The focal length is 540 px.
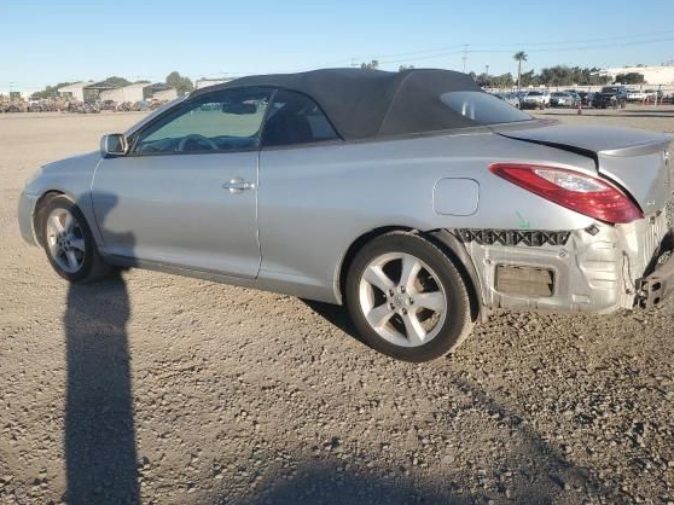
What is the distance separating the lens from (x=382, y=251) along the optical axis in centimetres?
308

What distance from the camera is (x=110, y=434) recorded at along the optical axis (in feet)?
8.50

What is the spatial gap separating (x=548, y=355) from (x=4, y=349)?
343 cm

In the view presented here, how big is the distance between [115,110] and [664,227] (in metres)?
82.2

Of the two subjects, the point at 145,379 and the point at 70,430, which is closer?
the point at 70,430

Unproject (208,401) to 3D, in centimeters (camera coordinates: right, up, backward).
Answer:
(-68, -79, -287)

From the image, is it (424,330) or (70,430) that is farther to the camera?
(424,330)

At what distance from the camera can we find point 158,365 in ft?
10.7

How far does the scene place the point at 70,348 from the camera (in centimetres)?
349

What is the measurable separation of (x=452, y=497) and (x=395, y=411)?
632 mm

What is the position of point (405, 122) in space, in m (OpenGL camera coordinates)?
(0.40, 0.76, -3.20)

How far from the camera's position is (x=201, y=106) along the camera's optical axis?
399cm

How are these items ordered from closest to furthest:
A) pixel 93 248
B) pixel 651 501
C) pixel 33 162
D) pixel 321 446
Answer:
pixel 651 501 < pixel 321 446 < pixel 93 248 < pixel 33 162

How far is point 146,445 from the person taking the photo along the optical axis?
2.52 m

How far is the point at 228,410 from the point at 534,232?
5.83 ft

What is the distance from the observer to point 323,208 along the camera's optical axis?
10.5 feet

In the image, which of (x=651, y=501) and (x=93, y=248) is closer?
(x=651, y=501)

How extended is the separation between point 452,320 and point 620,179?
110cm

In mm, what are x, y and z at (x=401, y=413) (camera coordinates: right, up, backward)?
(324, -808, -2716)

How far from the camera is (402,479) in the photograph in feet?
7.41

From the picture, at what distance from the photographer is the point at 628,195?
2695mm

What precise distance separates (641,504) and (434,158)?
5.88ft

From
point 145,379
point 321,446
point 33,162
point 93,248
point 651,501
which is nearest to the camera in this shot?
point 651,501
